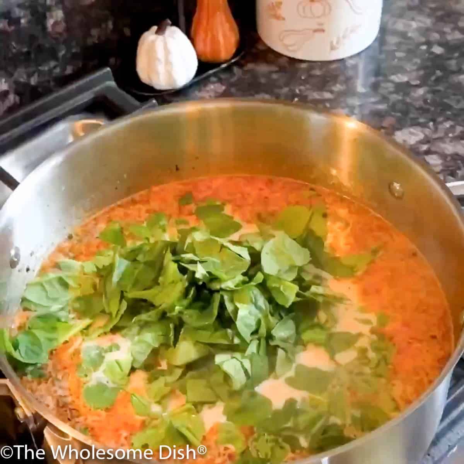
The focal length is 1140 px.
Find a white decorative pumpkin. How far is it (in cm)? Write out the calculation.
Pixel: (166, 57)
Edges: (158, 26), (173, 88)
Size in pixels = √((173 − 158)² + (88 − 26)²) = 64 px
Actual size ≈ 6.0 cm
Depth = focal length × actual size ÷ size in pixels = 1140 × 6.0 ÷ 64 = 106.9 cm
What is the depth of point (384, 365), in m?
0.91
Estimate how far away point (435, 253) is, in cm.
97.0
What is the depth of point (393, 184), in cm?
98.9
